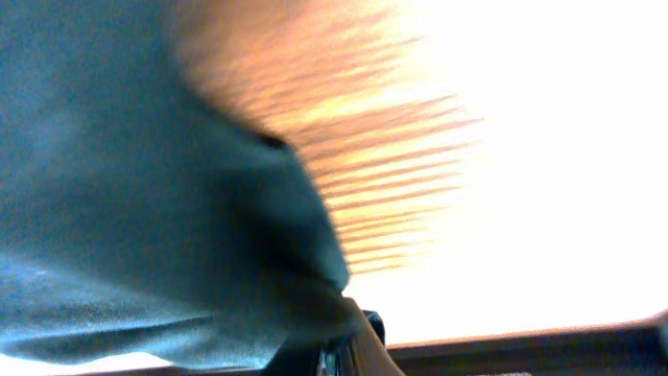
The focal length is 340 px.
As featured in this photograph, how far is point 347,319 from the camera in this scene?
76 mm
